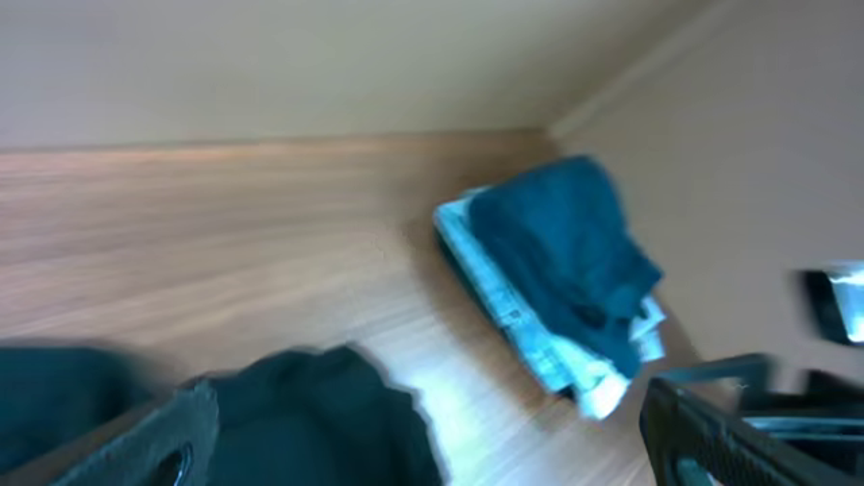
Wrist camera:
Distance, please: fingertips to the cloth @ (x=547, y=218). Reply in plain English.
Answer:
41.0 cm from the fingertips.
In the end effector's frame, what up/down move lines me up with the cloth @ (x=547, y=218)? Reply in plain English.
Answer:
It's 11.4 cm down.
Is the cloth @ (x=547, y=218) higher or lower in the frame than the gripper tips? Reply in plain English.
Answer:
The cloth @ (x=547, y=218) is higher in the frame.
